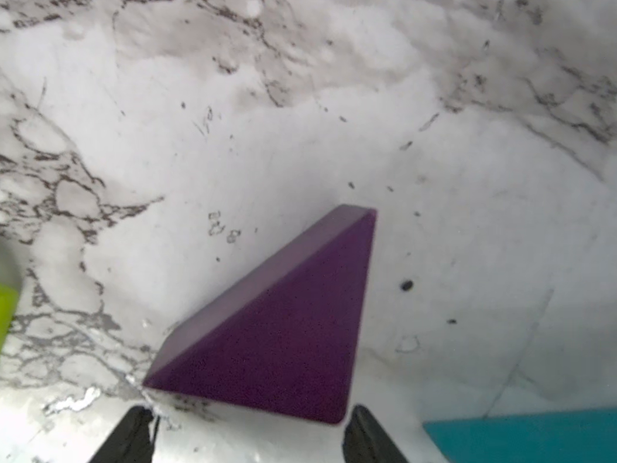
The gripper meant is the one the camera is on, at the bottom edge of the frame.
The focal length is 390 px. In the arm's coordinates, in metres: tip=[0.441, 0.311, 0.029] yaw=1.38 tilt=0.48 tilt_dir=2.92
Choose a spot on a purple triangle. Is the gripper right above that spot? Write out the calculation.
Purple triangle: at (261, 351)
Spot straight below the gripper: (254, 414)
Offset right in the picture ≈ 0.001 m
Offset up in the picture ≈ 0.022 m
Picture right, in the arm's axes = (cos(yaw), sin(yaw)) = (cos(1.38), sin(1.38)) = (0.190, 0.982)
Picture up, in the arm's axes = (-sin(yaw), cos(yaw)) = (-0.982, 0.190)
Move = offset right × picture right + offset up × picture up = 0.001 × (0.190, 0.982) + 0.022 × (-0.982, 0.190) = (-0.021, 0.005) m
Target = tip + move = (0.441, 0.311) + (-0.021, 0.005) = (0.420, 0.316) m
Distance to move = √((-0.021)² + 0.005²) = 0.022 m
Lined up (within 0.02 m)? 0.022 ≥ 0.02, so no
